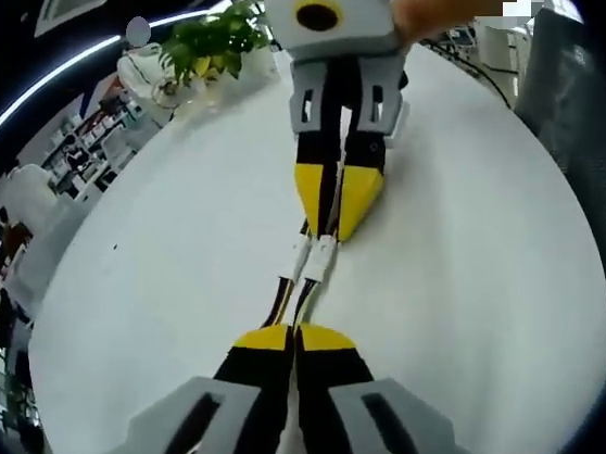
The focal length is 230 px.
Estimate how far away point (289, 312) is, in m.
0.132
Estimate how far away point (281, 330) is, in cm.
10.1
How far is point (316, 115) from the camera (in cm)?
14.1
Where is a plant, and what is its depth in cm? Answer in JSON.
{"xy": [203, 48], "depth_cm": 44.2}
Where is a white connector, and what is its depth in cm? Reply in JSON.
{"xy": [322, 254], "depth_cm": 14.2}
